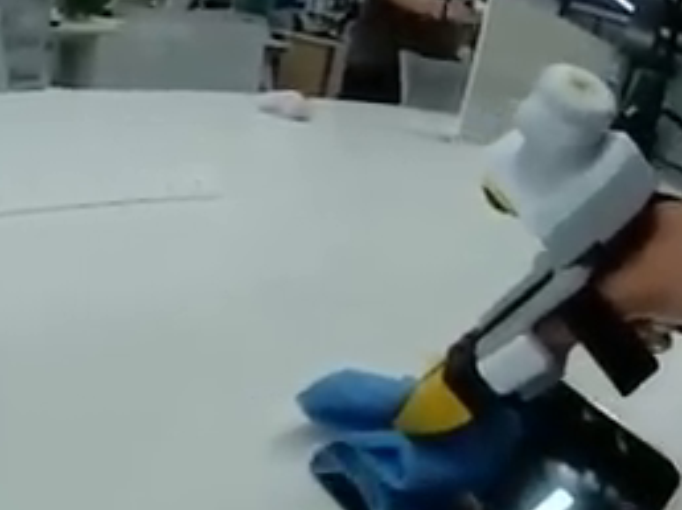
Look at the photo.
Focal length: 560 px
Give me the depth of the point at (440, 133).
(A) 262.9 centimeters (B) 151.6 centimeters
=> (B)
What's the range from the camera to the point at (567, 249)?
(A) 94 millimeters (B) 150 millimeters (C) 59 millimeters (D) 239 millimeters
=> (D)
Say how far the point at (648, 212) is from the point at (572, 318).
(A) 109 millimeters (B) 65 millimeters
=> (B)
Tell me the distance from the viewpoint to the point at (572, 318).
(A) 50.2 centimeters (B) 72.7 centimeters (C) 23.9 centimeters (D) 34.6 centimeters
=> (C)
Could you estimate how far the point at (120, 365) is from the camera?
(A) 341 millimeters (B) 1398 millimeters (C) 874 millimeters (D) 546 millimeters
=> (A)
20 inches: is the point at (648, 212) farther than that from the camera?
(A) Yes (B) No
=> (B)
